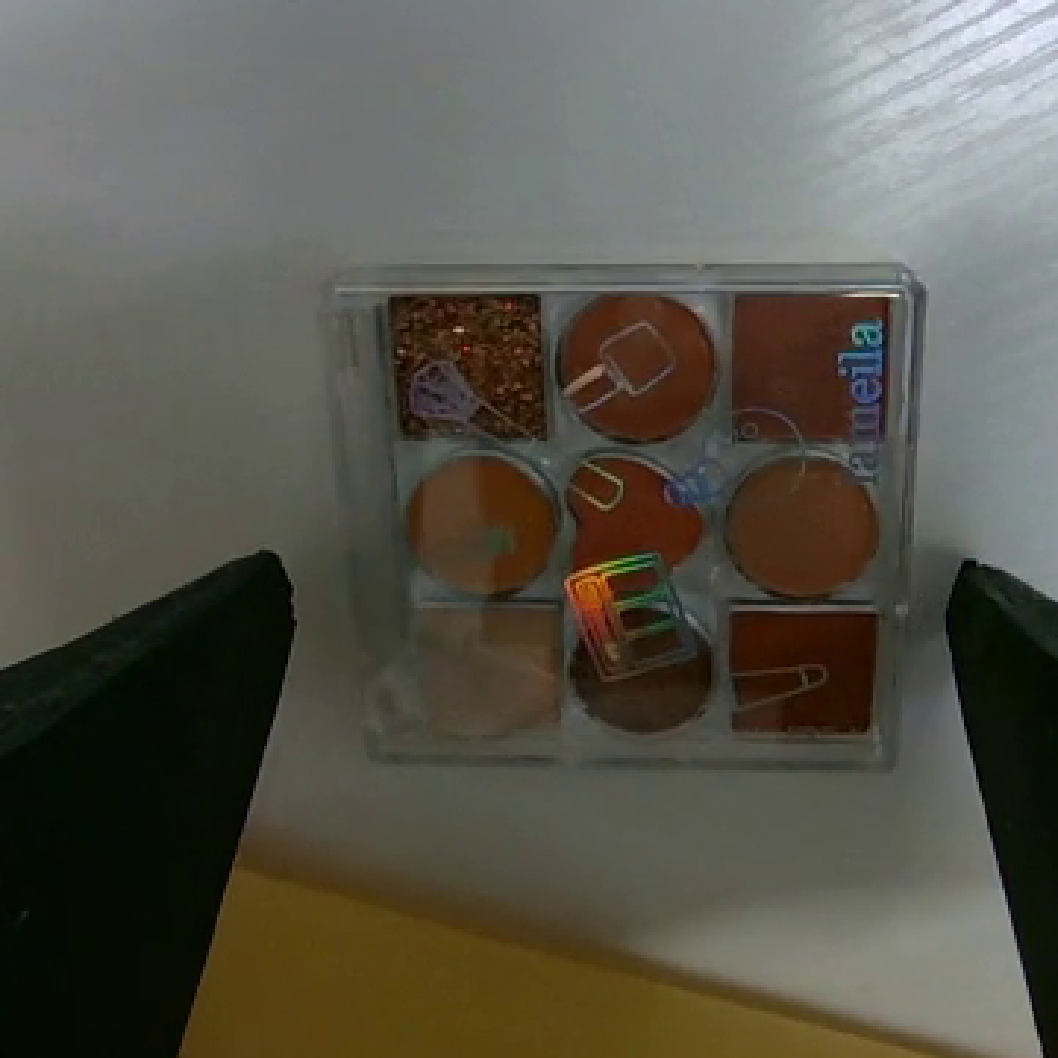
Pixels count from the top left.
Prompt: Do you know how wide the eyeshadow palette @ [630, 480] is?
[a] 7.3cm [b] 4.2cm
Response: a

